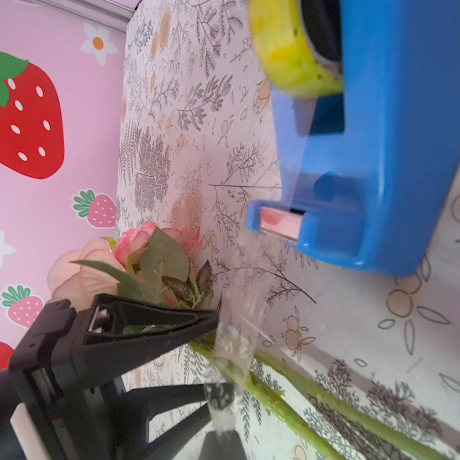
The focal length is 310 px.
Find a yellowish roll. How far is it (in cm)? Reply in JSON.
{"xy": [295, 72], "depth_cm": 8.9}
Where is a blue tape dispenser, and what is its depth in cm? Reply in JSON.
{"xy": [373, 142], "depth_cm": 8.7}
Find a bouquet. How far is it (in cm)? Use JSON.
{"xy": [140, 266], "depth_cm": 26.0}
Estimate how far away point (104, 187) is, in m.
0.647
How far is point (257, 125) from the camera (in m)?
0.194
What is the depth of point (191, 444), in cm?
28.1
